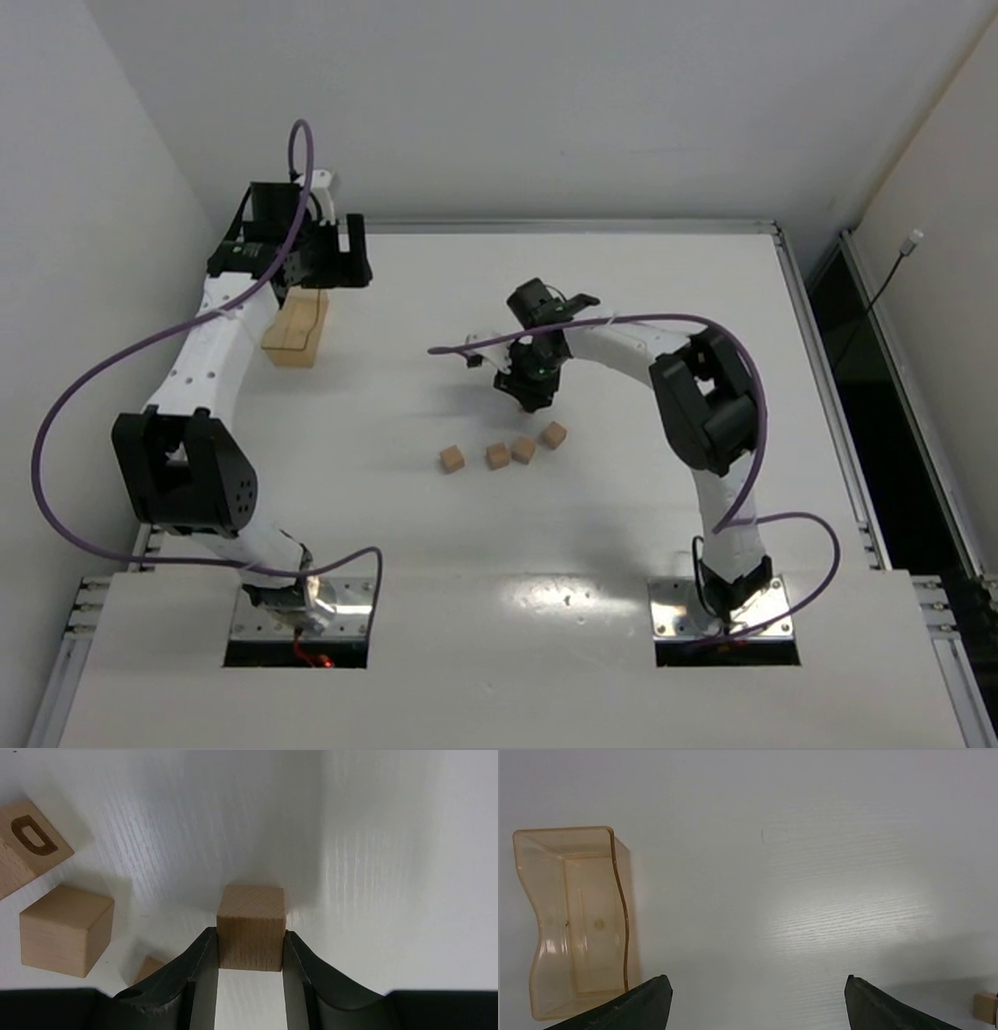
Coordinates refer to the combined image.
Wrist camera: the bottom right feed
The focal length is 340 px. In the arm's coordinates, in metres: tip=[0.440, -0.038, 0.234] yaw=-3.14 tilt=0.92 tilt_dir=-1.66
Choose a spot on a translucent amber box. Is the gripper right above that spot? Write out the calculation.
Translucent amber box: pixel (570, 920)
Going straight down, the gripper lands at: (740, 966)
Gap right in the image ≈ -0.169 m
Gap up in the image ≈ 0.049 m
Image right, in the arm's axes = (cos(yaw), sin(yaw)) = (cos(-3.14), sin(-3.14)) = (-1.000, -0.002)
Image up, in the arm's axes = (-sin(yaw), cos(yaw)) = (0.002, -1.000)
Move = gap right * image right + gap up * image up = -0.169 * (-1.000, -0.002) + 0.049 * (0.002, -1.000) = (0.169, -0.049) m
New position = tip + move = (0.440, -0.038) + (0.169, -0.049) = (0.609, -0.087) m
Length of the move = sqrt(0.169^2 + (-0.049)^2) = 0.176 m
Lined up (within 0.02 m)? 0.176 >= 0.02, so no
